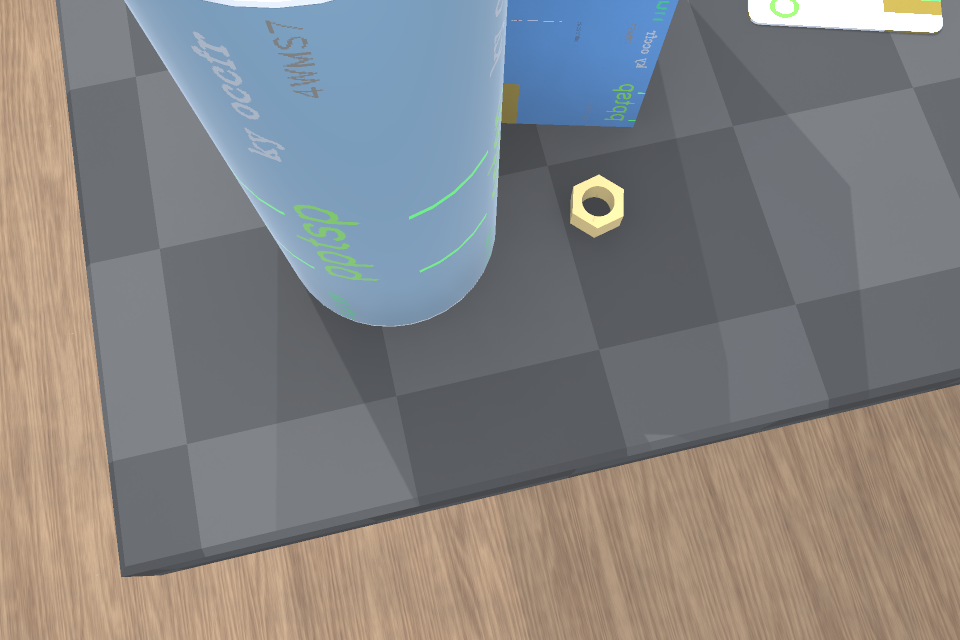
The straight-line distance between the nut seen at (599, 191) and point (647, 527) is 0.955m.
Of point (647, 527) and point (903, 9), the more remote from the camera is point (647, 527).
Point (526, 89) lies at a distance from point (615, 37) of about 0.029m.
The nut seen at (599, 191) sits 0.219m from the camera.
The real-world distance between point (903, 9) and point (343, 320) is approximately 0.178m.
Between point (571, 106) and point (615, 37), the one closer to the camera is point (615, 37).
